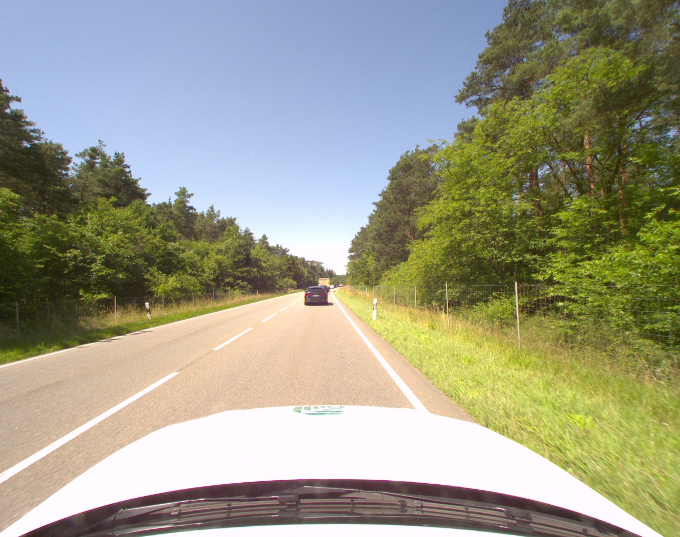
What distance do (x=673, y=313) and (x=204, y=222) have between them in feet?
253

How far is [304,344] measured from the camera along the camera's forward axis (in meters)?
8.22

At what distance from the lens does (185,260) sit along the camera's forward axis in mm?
37960

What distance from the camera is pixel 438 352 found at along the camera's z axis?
6.70 meters

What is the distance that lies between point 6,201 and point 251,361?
13.5 meters

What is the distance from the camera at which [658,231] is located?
775 centimetres

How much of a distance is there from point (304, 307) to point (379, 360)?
671 inches

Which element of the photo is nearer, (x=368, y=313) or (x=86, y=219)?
(x=368, y=313)

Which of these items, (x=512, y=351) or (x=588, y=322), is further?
(x=588, y=322)

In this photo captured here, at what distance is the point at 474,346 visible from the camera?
782cm

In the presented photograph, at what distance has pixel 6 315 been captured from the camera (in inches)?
507

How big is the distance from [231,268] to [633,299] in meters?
47.6

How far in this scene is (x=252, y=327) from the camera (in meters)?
11.7

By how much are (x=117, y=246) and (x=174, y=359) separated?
2071cm

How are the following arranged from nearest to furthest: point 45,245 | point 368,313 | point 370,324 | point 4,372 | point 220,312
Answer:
point 4,372 → point 370,324 → point 368,313 → point 220,312 → point 45,245

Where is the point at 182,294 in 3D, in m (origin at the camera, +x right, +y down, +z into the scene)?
(-13.42, 2.19, 26.16)

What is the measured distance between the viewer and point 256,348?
7653mm

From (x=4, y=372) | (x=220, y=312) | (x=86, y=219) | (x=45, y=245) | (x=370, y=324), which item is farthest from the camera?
(x=86, y=219)

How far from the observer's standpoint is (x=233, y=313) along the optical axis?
1802 centimetres

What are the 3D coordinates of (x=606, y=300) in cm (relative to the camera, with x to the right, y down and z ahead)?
(632, 78, 818)

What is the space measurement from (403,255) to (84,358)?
4691cm

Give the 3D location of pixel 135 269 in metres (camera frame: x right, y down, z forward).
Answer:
(-17.56, 0.06, 26.12)

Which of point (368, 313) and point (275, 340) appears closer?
point (275, 340)
